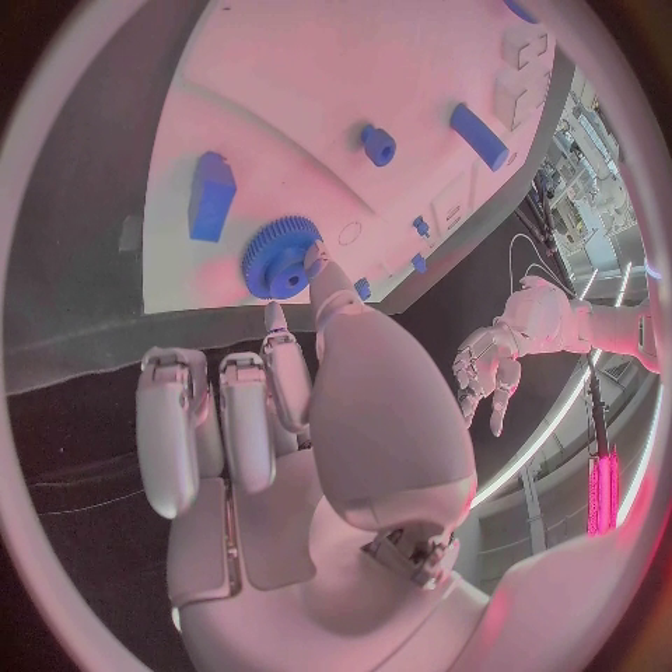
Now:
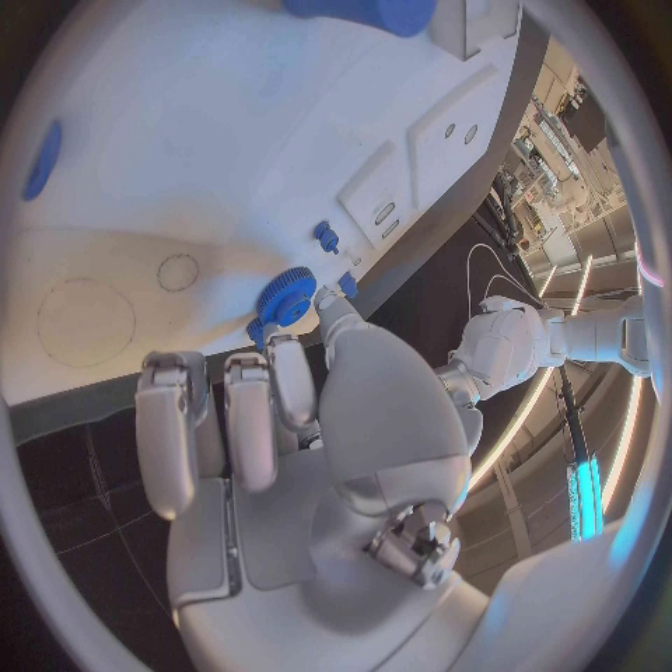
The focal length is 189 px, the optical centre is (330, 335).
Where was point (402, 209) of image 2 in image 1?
[463, 209]
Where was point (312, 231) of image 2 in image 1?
[413, 222]
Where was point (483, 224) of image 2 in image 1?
[524, 219]
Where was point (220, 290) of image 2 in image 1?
[359, 250]
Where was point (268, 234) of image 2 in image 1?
[395, 220]
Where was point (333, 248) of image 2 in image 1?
[426, 233]
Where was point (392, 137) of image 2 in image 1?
[464, 168]
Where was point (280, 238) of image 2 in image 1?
[398, 223]
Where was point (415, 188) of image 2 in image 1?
[472, 195]
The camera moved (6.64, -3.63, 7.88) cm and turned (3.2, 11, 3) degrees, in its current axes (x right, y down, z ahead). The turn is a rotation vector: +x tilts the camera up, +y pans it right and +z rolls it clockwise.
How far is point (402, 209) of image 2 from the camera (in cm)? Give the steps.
Same point in image 1: (463, 209)
Lens distortion: too large to triangulate
Estimated depth ≈ 17.7 cm
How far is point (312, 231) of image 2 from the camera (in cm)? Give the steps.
Same point in image 1: (413, 222)
Lens distortion: too large to triangulate
Estimated depth ≈ 13.6 cm
